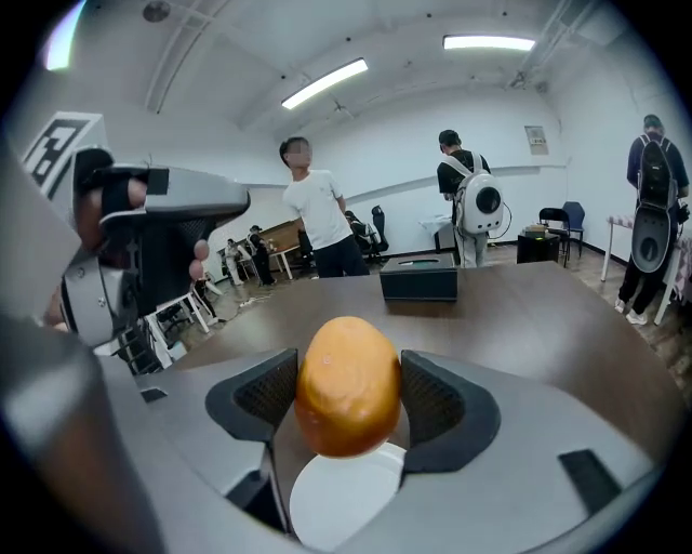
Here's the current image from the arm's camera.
Prompt: the depth at the surface at x=428, y=171, in cm?
Response: Seen from the camera, the surface at x=428, y=171 lies at a depth of 283 centimeters.

Prompt: Based on this photo, what's the distance between the surface at x=355, y=161 and the surface at x=274, y=175, in cm?
Response: The distance separating the surface at x=355, y=161 and the surface at x=274, y=175 is roughly 189 centimeters.

Prompt: What's the distance between the black box @ x=417, y=281 and the surface at x=404, y=127, in cm?
Response: The direct distance between the black box @ x=417, y=281 and the surface at x=404, y=127 works out to 382 centimeters.

Prompt: Distance of the surface at x=323, y=251 relative to the surface at x=427, y=197, in cm?
Response: The vector from the surface at x=427, y=197 to the surface at x=323, y=251 has a length of 279 centimeters.

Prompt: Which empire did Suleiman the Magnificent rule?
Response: He ruled the Ottoman Empire.

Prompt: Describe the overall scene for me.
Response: A fisheye view shows a brown table in a white-walled room with strip lights on the ceiling. Grippers are in the foreground, and several people stand around the room, some wearing backpack-style gear. Other tables and chairs are visible further back.

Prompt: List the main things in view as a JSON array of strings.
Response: ["grippers", "orange fruit-like object", "white plate", "brown table", "dark box", "people", "backpacks", "chairs", "ceiling lights"]

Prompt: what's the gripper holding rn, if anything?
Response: It's holding a rounded orange object that looks like a piece of fruit between its two jaws.

